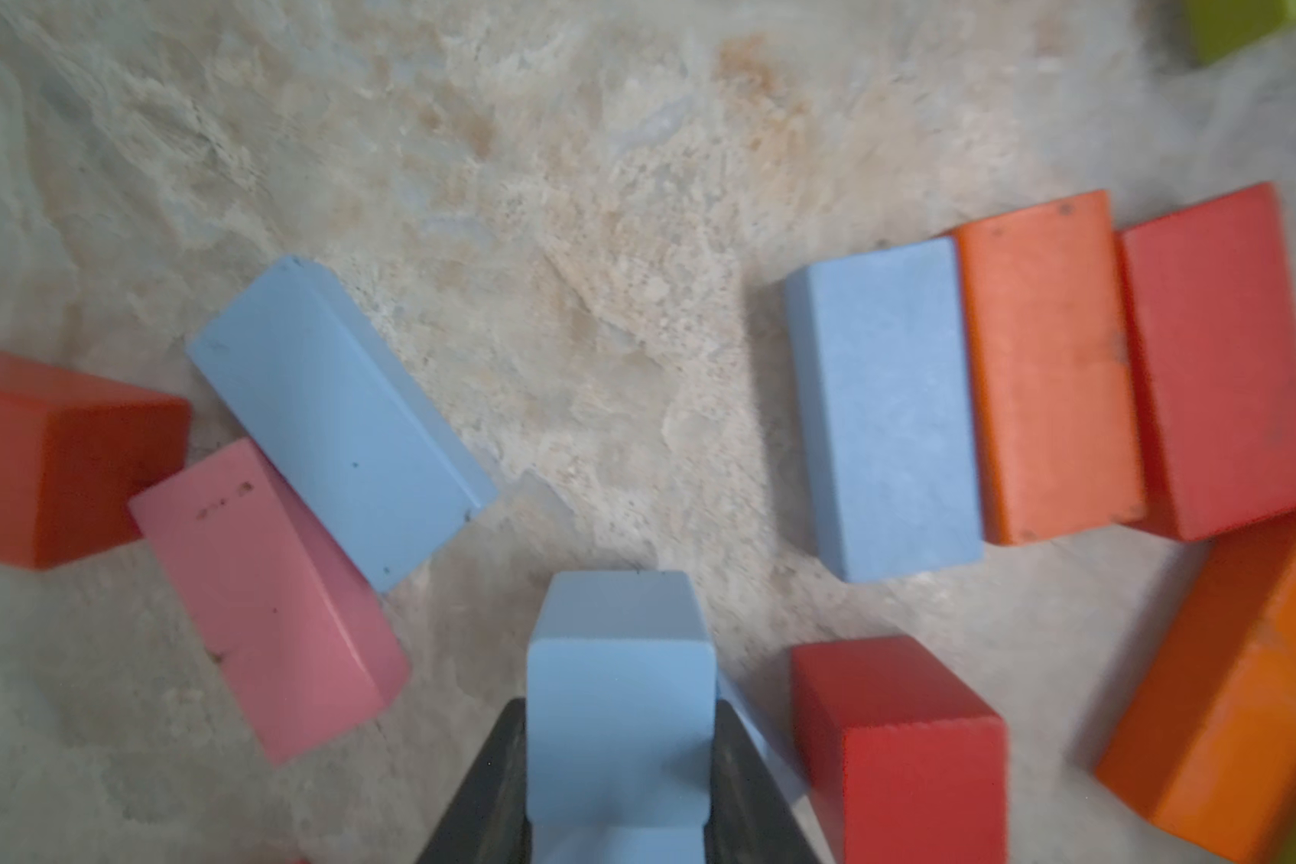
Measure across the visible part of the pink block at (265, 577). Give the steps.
Actual size ≈ 5.8 cm
Edges: (201, 462), (351, 728)
Apparent size = √((351 − 201)² + (728 − 462)²) = 305 px
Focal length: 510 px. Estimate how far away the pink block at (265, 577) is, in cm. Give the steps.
Distance from the camera = focal length × actual size / apparent size = 510 × 5.8 / 305 = 9.7 cm
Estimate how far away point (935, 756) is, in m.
0.090
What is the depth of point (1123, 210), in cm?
10.9
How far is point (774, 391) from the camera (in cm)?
11.3
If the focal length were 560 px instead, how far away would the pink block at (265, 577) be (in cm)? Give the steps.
Distance from the camera = focal length × actual size / apparent size = 560 × 5.8 / 305 = 10.6 cm
